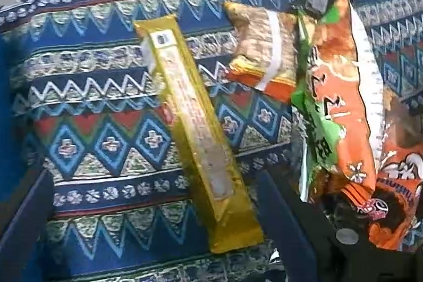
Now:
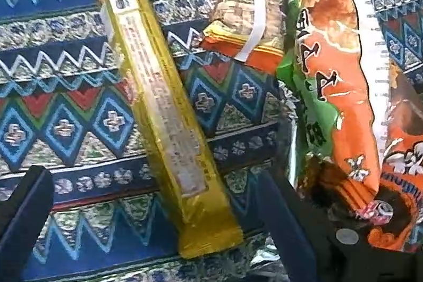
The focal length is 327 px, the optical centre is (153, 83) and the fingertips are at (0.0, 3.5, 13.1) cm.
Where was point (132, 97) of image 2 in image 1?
[171, 118]
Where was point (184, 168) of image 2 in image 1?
[216, 177]
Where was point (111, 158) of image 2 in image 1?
[152, 170]
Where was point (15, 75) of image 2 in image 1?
[66, 97]
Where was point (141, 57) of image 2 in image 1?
[179, 85]
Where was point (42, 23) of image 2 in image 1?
[89, 53]
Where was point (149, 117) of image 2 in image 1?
[187, 135]
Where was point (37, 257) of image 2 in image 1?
[87, 254]
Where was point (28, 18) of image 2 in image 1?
[76, 48]
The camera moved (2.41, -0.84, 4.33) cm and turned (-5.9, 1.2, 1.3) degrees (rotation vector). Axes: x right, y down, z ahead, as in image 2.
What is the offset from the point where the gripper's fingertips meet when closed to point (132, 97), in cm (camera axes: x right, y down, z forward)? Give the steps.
Match in image 1: (171, 118)
Lens distortion: small
Without the rotation = (171, 118) rotated by (5.9, -1.2, -1.3) degrees = (164, 84)
Disparity in x = 164 - 132 = 32 px
Pixels from centre = 164 - 153 = 11 px
Depth = (focal length * move right - pixels from centre * move ahead) / disparity = (327 * 2.41 - 11 * 4.33) / 32 = (788.07 - 47.63) / 32 = 740.44 / 32 = 23.1 cm
Right of the camera = (x - centre x) * depth / focal length = (132 - 153) * 23.1 / 327 = -1.5 cm
Down from the camera = (y - centre y) * depth / focal length = (97 - 83) * 23.1 / 327 = 1.0 cm
From the fingertips = (right, down, depth) - fingertips = (-1.5, 1.0, 23.1) - (0.0, 3.5, 13.1) = (-1.5, -2.5, 10.0) cm
Would closing now pinch that exact spot? no
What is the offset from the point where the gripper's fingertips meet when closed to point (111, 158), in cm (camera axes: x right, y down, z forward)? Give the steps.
Match in image 1: (152, 170)
Lens distortion: small
Without the rotation = (152, 170) rotated by (5.9, -1.2, -1.3) degrees = (147, 135)
Disparity in x = 147 - 111 = 36 px
Pixels from centre = 147 - 153 = -6 px
Depth = (focal length * move right - pixels from centre * move ahead) / disparity = (327 * 2.41 - (-6) * 4.33) / 36 = (788.07 - (-25.98)) / 36 = 814.05 / 36 = 22.6 cm
Right of the camera = (x - centre x) * depth / focal length = (111 - 153) * 22.6 / 327 = -2.9 cm
Down from the camera = (y - centre y) * depth / focal length = (158 - 83) * 22.6 / 327 = 5.2 cm
From the fingertips = (right, down, depth) - fingertips = (-2.9, 5.2, 22.6) - (0.0, 3.5, 13.1) = (-2.9, 1.7, 9.5) cm
Would closing now pinch that exact spot? no
